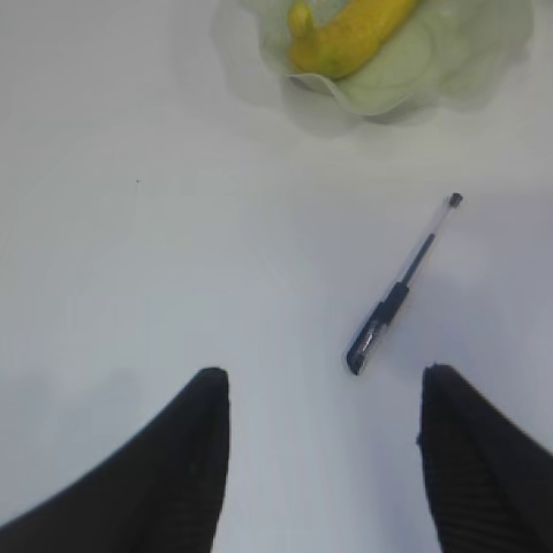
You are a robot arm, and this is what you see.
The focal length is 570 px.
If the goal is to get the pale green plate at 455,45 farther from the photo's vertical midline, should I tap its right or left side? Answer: left
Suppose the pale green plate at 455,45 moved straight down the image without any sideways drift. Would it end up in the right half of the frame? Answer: yes
